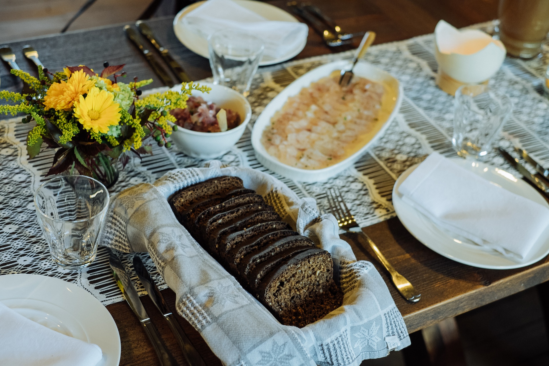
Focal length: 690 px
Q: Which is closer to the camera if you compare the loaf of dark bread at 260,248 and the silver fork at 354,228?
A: The loaf of dark bread.
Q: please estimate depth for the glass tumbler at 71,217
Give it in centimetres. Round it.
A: Roughly 83 cm.
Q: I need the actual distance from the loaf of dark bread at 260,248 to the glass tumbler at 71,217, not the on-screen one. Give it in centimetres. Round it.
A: Roughly 24 cm.
